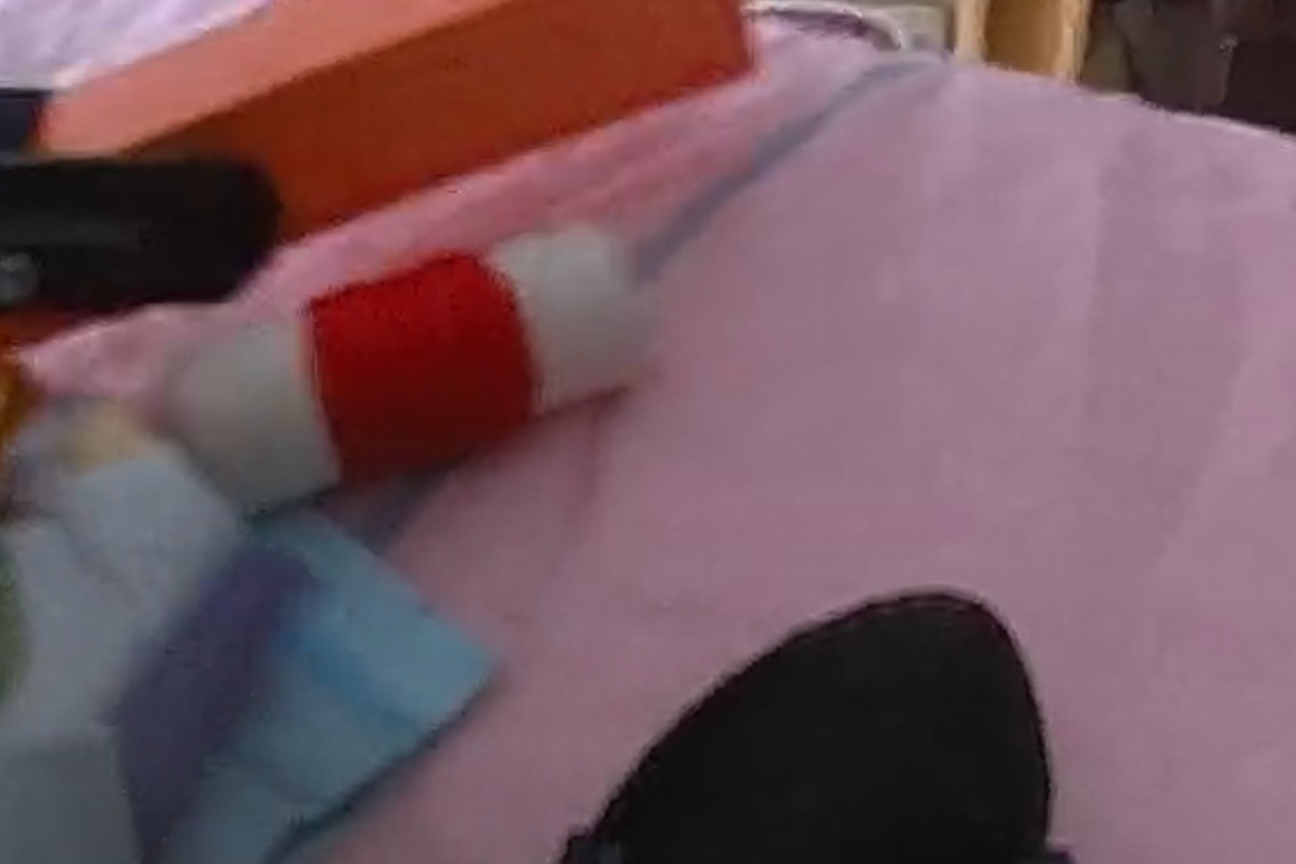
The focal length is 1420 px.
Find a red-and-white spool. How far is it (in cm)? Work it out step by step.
Pixel: (387, 378)
Endpoints: (377, 281), (439, 464)
Apparent size = sqrt((439 - 377)^2 + (464 - 281)^2) = 193 px
Real size ≈ 2.3 cm
Distance from the camera = focal length * real size / apparent size = 1420 * 2.3 / 193 = 16.9 cm
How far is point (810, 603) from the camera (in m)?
0.15
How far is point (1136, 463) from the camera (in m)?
0.16
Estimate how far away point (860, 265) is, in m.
0.18
